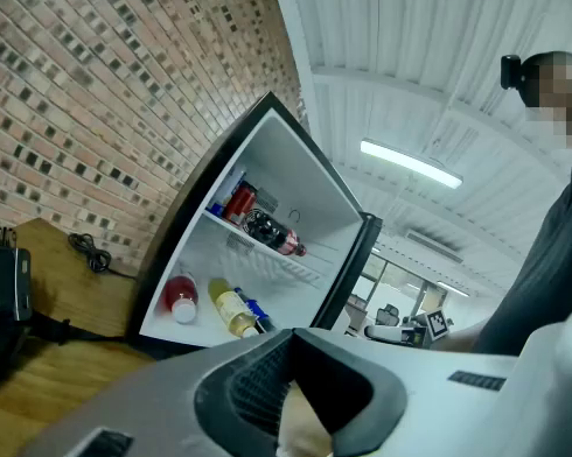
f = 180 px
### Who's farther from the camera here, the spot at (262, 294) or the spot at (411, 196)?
The spot at (411, 196) lies farther out.

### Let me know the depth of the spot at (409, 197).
Somewhere near 2.625 m.

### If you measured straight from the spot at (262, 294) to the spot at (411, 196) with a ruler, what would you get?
Straight line: 3.132 m.

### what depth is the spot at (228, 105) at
Around 0.974 m.

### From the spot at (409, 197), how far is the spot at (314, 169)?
Roughly 3.050 m in a straight line.

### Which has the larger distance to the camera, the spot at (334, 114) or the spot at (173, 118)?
The spot at (334, 114) is more distant.

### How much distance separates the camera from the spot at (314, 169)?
Approximately 0.387 m.

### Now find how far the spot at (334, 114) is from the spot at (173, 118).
About 1.842 m apart.

